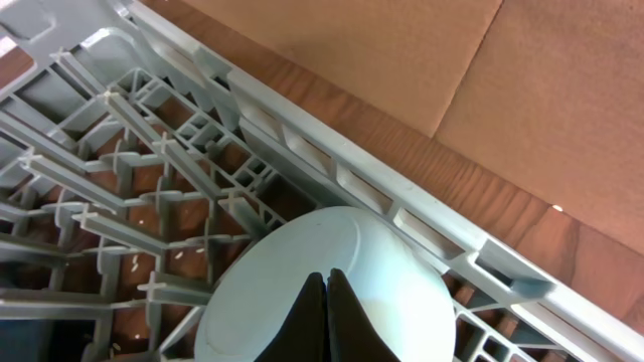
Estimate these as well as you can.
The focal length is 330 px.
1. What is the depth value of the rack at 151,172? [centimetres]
The depth is 26.6 cm.
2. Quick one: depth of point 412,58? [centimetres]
Roughly 22.4 cm.
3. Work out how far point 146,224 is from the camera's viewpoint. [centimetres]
Maybe 24.9 cm.
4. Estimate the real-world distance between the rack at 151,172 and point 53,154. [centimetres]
Estimated: 6.7 cm.
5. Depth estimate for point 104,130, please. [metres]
I'd estimate 0.277 m.
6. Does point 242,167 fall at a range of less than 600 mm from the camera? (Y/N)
Y
